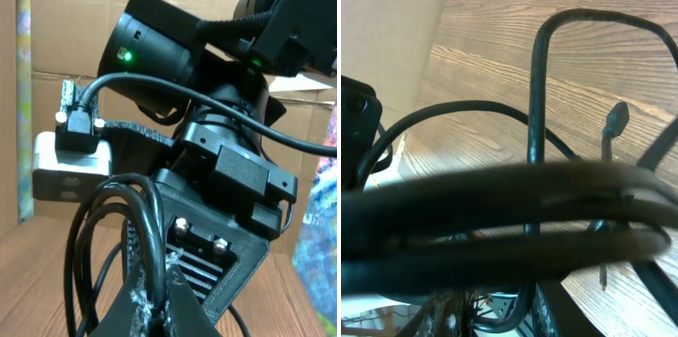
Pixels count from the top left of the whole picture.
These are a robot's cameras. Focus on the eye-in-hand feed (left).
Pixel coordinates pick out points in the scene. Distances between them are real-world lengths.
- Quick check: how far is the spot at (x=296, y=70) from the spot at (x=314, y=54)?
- About 1.5 centimetres
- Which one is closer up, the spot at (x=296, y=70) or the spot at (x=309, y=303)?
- The spot at (x=296, y=70)
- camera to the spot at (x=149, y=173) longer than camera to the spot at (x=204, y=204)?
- Yep
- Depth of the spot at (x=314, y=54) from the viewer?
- About 19.0 centimetres
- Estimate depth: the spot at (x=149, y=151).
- About 16.9 centimetres
